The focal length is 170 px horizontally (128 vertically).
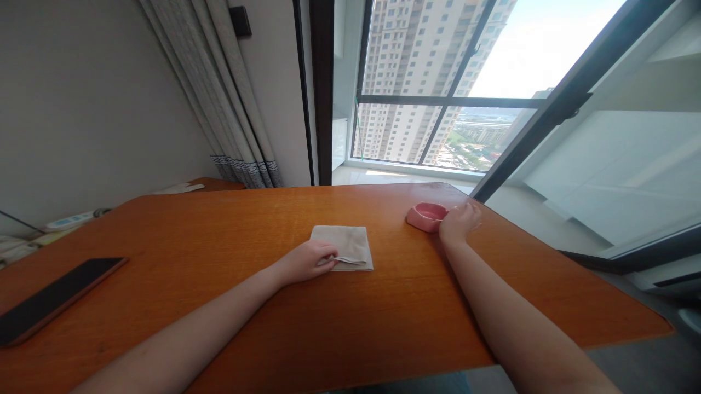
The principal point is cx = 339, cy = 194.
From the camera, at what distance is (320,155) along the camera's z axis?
1063mm

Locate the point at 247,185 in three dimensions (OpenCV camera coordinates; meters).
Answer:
(-0.599, -0.082, 1.102)

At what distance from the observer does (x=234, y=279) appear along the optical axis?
0.328 metres

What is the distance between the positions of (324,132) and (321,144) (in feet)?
0.304

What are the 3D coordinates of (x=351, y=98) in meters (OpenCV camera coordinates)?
(0.140, -1.437, 1.906)

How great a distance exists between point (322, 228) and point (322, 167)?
2.554 feet

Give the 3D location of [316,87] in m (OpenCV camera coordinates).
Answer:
(-0.109, -0.683, 0.815)

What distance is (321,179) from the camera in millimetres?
1187

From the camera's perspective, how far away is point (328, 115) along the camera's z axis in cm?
90.9

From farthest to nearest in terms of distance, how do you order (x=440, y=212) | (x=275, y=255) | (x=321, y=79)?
1. (x=321, y=79)
2. (x=440, y=212)
3. (x=275, y=255)

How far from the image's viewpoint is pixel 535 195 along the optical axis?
1960 mm

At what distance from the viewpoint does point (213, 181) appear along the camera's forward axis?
122.4 cm

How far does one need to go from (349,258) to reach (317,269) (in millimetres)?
68

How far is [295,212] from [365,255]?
0.272m

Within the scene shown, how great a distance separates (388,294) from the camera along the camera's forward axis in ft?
0.976

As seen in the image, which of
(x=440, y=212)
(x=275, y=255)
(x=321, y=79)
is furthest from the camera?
(x=321, y=79)

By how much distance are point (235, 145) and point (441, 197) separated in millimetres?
1008

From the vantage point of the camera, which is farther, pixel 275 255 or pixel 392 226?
pixel 392 226

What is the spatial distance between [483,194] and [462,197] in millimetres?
533

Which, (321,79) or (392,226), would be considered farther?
(321,79)

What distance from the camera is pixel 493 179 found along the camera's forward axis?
0.897 metres

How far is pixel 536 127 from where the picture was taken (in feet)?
2.289
